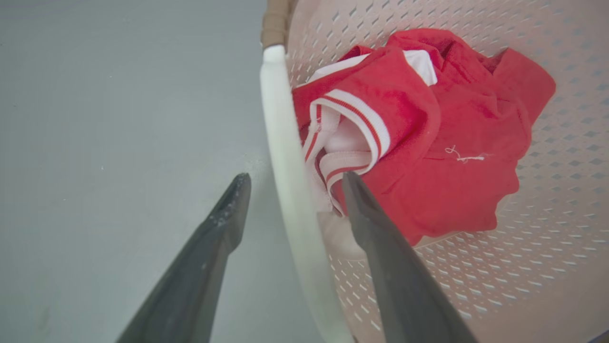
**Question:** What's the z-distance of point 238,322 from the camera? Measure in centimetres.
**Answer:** 26.1

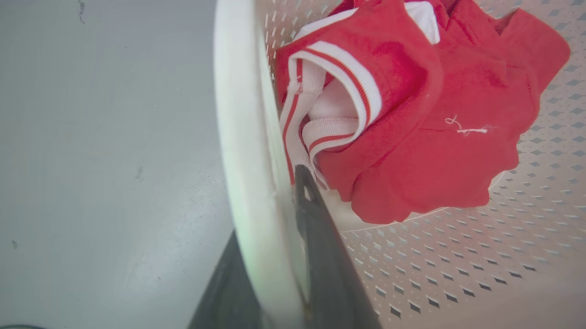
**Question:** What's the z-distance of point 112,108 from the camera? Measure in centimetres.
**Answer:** 37.7

